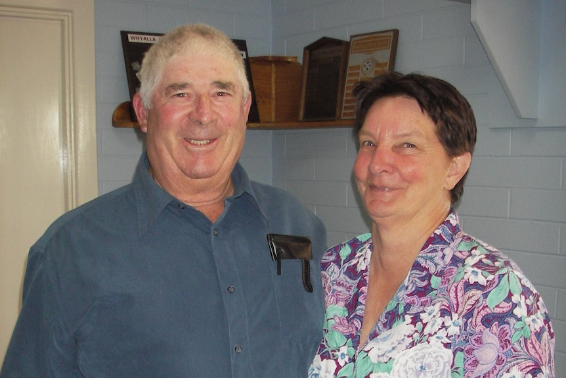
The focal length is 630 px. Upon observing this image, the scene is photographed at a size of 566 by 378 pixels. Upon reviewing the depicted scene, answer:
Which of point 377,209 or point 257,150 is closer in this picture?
point 377,209

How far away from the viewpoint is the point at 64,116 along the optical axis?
124 inches

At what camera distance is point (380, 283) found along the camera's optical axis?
1.59 metres

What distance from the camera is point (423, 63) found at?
2795 millimetres

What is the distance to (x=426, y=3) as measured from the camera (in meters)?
2.78

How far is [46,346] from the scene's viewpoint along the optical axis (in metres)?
1.37

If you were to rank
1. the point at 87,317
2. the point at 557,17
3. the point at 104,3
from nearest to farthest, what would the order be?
the point at 87,317
the point at 557,17
the point at 104,3

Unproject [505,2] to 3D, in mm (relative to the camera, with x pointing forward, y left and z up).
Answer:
(2229, -788, 661)

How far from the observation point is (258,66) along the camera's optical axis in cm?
339

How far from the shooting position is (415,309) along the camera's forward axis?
4.68 ft

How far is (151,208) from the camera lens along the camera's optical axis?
1.48 metres

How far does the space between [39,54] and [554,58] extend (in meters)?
2.34

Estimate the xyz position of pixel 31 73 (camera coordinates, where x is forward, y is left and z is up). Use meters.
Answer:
(3.09, 1.24, 0.56)

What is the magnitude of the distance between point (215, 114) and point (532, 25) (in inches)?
55.4

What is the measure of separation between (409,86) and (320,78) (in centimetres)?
169

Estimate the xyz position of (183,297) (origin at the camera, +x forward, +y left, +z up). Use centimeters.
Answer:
(143, 23, -25)

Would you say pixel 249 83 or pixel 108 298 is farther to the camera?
pixel 249 83

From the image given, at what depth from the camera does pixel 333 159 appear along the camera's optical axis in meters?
3.32

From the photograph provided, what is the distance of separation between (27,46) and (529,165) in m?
2.37

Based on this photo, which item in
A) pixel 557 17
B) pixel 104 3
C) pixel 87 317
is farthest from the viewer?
pixel 104 3

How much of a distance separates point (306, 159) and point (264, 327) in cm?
208

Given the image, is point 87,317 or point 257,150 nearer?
point 87,317

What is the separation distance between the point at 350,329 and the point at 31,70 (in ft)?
7.49
